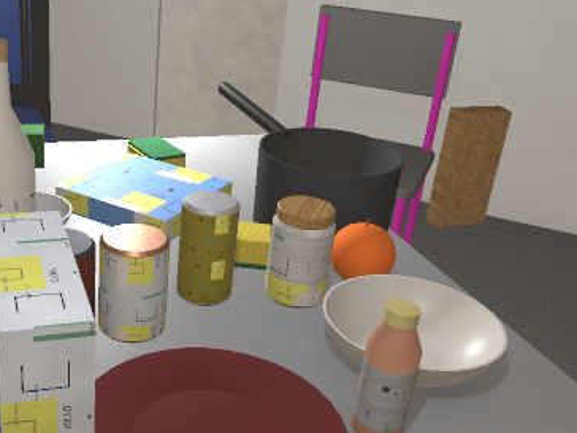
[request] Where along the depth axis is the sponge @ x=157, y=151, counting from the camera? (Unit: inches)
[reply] Roughly 49.9 in from the viewpoint.
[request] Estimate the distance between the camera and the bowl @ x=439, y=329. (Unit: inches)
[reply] Looks like 34.6 in.
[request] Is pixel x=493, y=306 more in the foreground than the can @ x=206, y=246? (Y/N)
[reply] N
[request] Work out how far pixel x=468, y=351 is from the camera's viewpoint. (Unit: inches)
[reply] I'd estimate 33.2 in.
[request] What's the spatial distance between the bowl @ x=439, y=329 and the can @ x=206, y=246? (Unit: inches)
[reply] 10.8 in or so.
